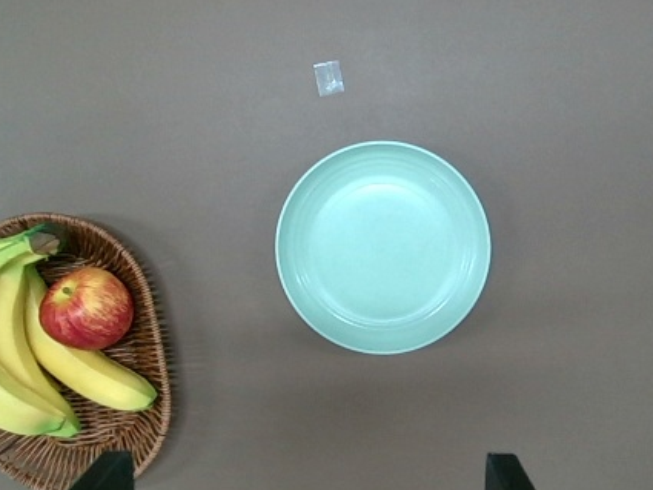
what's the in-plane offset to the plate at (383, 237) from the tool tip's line Roughly 0.042 m right and 0.029 m up.
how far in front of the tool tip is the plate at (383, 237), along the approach Something like 0.407 m.
